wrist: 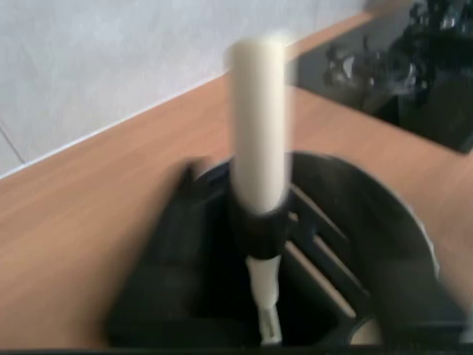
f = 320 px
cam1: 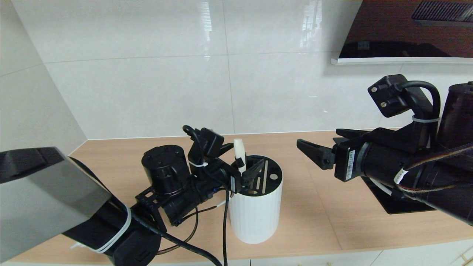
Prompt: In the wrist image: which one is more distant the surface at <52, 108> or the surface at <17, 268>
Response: surface at <52, 108>

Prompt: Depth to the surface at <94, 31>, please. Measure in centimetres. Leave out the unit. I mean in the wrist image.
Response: 53.4

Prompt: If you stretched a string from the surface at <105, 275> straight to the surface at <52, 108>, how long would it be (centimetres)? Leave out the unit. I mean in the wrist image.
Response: 32.6

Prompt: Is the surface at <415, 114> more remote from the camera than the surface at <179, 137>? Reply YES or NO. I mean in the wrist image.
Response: NO

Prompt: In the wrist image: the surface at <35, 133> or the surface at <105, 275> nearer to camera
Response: surface at <105, 275>

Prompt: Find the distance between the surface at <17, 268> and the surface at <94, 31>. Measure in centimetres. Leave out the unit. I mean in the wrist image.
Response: 38.6

